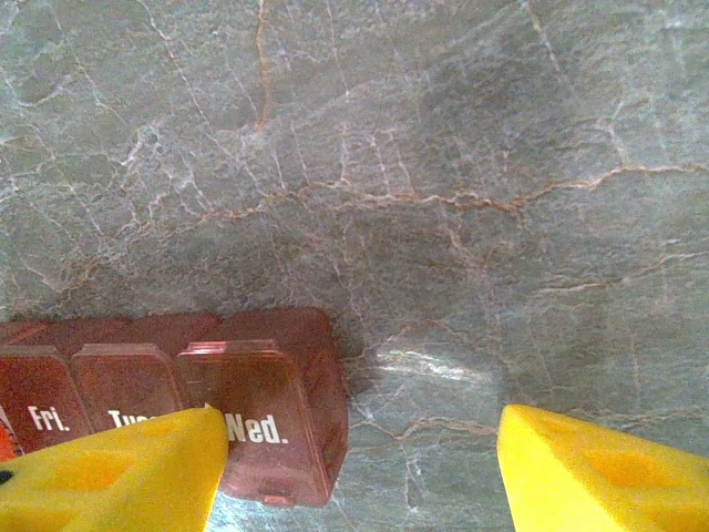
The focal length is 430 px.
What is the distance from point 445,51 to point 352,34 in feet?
0.058

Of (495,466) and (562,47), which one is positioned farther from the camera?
(495,466)

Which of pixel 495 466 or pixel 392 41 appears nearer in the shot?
pixel 392 41

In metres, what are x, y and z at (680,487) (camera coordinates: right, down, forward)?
(0.046, 0.032, 0.061)

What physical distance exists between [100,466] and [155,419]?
0.012m

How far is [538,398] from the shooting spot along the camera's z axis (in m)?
0.095

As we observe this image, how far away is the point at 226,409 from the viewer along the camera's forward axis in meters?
0.090

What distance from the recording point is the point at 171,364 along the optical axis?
0.294 ft

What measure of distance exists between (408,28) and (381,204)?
3.3cm

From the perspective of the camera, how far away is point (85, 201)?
0.110m

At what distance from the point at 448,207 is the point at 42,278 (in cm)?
11.6

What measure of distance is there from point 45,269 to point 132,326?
3.7 cm

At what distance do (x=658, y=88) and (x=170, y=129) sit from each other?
96mm

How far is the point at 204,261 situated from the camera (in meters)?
0.106

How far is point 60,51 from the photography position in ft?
0.322

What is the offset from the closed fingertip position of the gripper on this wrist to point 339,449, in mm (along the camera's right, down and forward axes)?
(-5, 8, 7)

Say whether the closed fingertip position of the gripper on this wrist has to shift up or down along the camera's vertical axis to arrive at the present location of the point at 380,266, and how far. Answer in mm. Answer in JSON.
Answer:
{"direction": "up", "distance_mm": 34}

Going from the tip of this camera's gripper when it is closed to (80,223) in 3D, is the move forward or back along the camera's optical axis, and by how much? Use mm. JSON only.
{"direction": "forward", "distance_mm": 19}

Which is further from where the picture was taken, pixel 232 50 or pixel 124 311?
pixel 124 311

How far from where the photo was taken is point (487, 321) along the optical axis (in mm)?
92

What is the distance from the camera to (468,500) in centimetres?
10.9

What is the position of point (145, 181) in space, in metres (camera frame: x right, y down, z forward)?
(-0.051, -0.019, 0.103)

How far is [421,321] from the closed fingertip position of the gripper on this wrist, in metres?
0.026

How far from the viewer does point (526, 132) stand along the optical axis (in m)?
0.078

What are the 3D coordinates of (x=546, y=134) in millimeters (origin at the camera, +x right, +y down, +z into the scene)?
(34, -23, 77)
